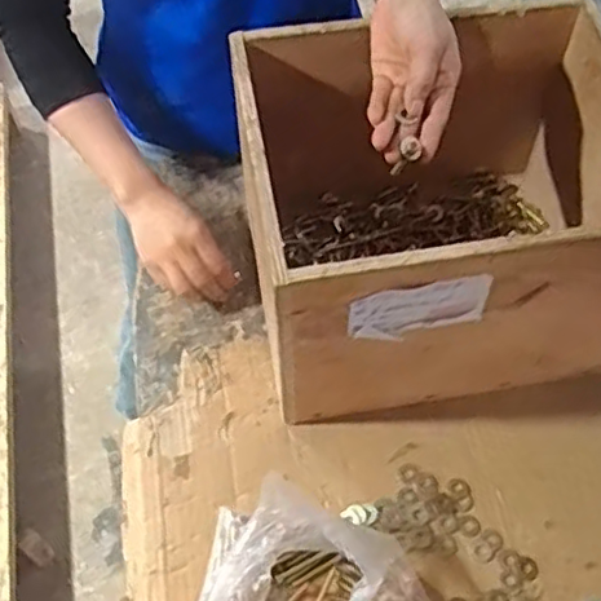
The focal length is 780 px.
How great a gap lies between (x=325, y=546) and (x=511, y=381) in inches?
8.88

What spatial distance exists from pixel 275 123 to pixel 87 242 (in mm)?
1120

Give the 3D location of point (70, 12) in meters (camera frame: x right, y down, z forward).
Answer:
(-0.229, -0.287, 0.772)

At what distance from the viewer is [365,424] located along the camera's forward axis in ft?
2.345

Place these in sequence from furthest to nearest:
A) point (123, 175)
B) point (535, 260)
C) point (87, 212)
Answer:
point (87, 212), point (123, 175), point (535, 260)

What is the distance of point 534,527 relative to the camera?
66.2cm

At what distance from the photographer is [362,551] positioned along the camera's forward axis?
1.926ft

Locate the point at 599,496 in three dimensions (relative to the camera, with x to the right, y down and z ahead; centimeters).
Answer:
(25.9, 17.0, 67.3)

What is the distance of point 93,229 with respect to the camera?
5.757ft

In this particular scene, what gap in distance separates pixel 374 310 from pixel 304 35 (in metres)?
0.255

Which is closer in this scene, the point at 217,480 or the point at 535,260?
the point at 535,260

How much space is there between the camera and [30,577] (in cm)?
136.6

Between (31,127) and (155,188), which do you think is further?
(31,127)

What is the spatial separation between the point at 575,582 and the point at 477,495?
4.00 inches

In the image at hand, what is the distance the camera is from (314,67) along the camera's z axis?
0.681m

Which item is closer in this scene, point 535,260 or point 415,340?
point 535,260

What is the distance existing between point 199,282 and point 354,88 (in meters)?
0.233

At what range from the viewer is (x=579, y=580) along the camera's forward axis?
2.091ft

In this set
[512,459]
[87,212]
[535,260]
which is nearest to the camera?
[535,260]

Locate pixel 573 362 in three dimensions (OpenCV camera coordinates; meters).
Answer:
(0.246, 0.056, 0.699)

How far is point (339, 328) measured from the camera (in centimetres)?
58.3

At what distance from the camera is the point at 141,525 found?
67.0 cm

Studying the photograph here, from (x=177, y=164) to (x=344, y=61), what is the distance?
0.917 feet
